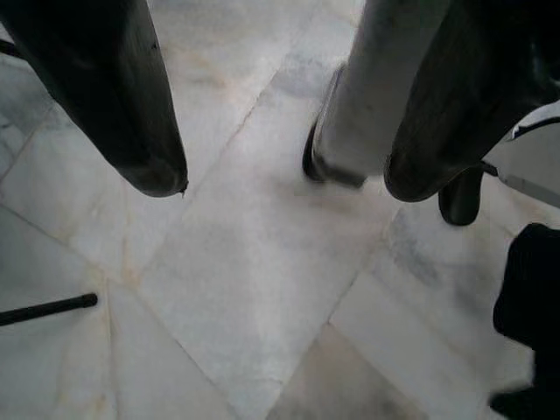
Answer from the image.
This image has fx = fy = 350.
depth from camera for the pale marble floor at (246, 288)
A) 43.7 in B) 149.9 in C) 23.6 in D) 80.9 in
C) 23.6 in
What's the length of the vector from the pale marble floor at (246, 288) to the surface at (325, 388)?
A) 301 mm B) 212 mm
B) 212 mm
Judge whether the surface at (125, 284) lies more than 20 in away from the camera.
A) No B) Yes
B) Yes
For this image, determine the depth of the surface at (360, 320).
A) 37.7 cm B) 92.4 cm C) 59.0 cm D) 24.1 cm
C) 59.0 cm
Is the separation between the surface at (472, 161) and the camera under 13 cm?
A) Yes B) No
A) Yes
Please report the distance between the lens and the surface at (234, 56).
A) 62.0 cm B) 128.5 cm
A) 62.0 cm
